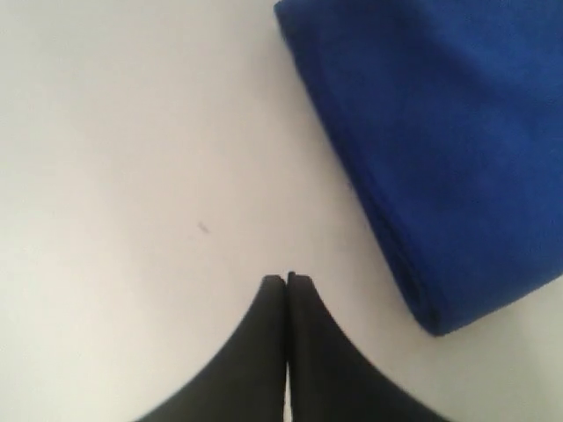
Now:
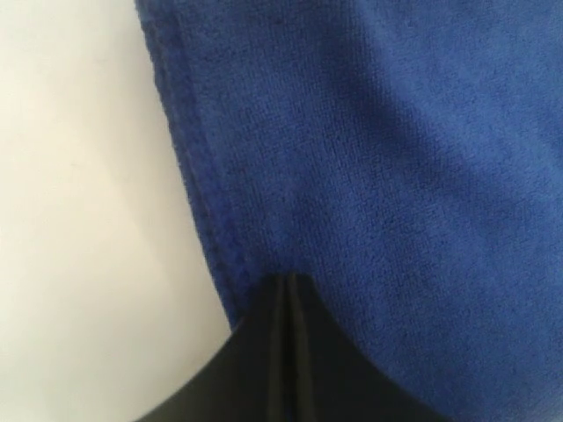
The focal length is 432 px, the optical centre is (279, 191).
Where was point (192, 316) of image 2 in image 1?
[329, 194]
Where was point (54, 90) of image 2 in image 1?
[232, 61]
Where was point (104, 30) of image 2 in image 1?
[254, 18]
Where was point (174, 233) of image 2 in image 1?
[312, 143]
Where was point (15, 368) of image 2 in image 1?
[235, 227]
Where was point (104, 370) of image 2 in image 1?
[283, 227]
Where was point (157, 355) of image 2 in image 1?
[312, 218]
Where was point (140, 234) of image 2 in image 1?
[292, 145]
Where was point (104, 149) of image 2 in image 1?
[264, 94]
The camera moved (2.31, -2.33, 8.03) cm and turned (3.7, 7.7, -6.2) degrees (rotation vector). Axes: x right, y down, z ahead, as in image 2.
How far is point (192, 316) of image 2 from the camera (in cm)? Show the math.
In image 1: (329, 194)
Lens distortion: small
Without the rotation = (329, 194) rotated by (-3.7, -7.7, 6.2) degrees = (269, 224)
Disparity in y = 224 - 316 = -92 px
Pixels from centre = 224 - 191 = 33 px
Depth = (focal length * move down - pixels from centre * move ahead) / disparity = (432 * (-2.33) - 33 * 8.03) / (-92) = (-1006.56 - 264.99) / (-92) = -1271.55 / (-92) = 13.8 cm
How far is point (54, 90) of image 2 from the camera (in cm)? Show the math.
In image 1: (232, 61)
Lens distortion: small
Without the rotation = (232, 61) rotated by (-3.7, -7.7, 6.2) degrees = (187, 81)
Disparity in x = 187 - 54 = 133 px
Pixels from centre = 187 - 279 = -92 px
Depth = (focal length * move right - pixels from centre * move ahead) / disparity = (432 * 2.31 - (-92) * 8.03) / 133 = (997.92 - (-738.76)) / 133 = 1736.68 / 133 = 13.1 cm
